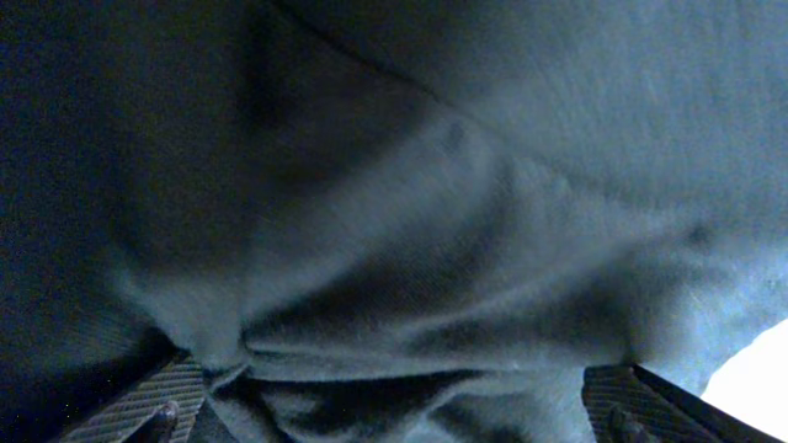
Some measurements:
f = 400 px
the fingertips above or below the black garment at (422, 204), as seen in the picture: below
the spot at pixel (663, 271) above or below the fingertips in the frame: above
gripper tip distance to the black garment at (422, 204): 41 millimetres
